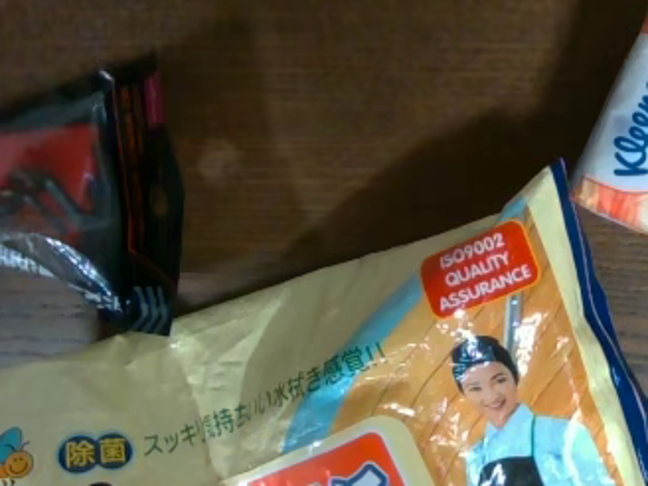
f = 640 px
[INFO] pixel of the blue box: Not in frame.
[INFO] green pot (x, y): Not found.
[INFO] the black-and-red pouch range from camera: 8in.
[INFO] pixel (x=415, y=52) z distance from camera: 7in.
